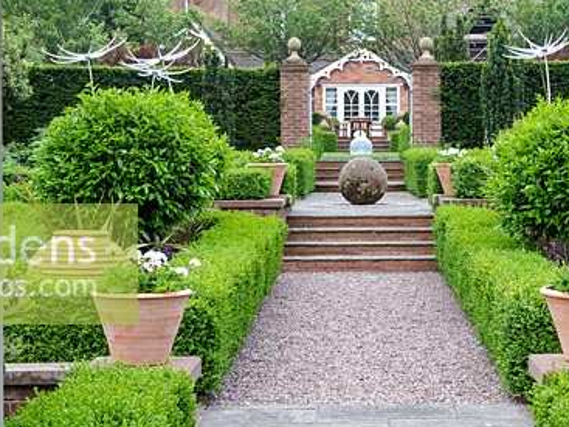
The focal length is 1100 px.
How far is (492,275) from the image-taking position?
8623mm

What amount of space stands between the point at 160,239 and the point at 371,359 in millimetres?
2474

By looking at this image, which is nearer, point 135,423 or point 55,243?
point 135,423

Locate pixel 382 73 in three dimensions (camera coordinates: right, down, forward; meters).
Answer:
(3.02, -4.32, 33.71)

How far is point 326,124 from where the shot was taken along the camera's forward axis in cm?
3013

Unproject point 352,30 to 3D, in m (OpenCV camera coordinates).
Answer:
(2.04, -5.49, 32.70)

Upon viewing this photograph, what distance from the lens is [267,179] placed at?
15450mm

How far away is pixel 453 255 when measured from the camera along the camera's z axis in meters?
11.5

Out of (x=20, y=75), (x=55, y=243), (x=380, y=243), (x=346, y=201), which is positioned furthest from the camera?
(x=20, y=75)

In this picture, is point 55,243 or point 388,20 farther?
point 388,20

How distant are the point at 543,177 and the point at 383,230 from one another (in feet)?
18.2

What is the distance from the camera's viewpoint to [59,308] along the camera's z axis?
26.5ft

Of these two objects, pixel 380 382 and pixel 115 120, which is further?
pixel 115 120

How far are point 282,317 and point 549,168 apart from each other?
3135mm

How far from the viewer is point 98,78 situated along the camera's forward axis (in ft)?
79.6

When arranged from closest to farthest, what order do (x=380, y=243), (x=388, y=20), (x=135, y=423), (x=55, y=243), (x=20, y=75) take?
1. (x=135, y=423)
2. (x=55, y=243)
3. (x=380, y=243)
4. (x=20, y=75)
5. (x=388, y=20)

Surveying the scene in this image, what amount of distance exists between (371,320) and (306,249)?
3.93 metres

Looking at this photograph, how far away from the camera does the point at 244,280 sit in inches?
365

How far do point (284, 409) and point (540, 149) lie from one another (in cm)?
368

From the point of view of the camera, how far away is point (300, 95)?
2322 centimetres

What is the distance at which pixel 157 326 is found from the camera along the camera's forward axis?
6887 millimetres

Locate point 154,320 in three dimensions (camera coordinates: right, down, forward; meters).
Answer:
(-0.79, 0.66, 6.87)

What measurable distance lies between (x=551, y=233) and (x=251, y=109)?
1465 cm
